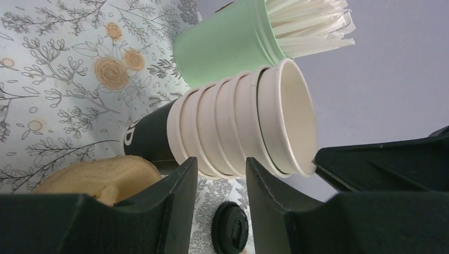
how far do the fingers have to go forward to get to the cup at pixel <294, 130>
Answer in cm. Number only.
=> 4.8
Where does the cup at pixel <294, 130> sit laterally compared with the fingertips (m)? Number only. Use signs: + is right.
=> 0.064
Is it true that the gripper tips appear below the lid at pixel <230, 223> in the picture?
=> no
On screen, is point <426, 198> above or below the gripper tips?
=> below
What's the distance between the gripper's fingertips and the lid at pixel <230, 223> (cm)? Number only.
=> 24.9
